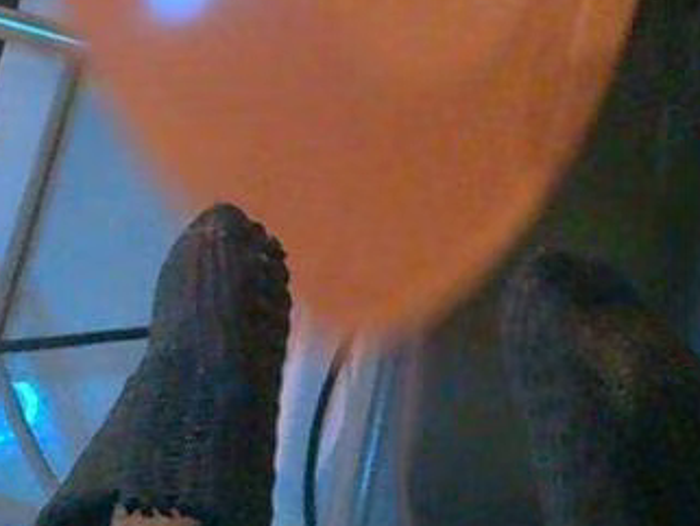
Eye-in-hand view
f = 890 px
* **closer one (the spot at (629,396), the spot at (29,407)):** the spot at (629,396)
* **the spot at (605,489) distance from viewpoint:** 7.3 cm
* **larger camera distance the spot at (609,273) or the spot at (302,441):** the spot at (302,441)
* **d(the spot at (629,396), the spot at (302,441)):** 43.1 cm
* **the spot at (1,457) z-depth:** 46.2 cm
* **the spot at (576,428) z-depth:** 7.9 cm
* **measured distance the spot at (609,273) to the spot at (29,407):** 43.9 cm
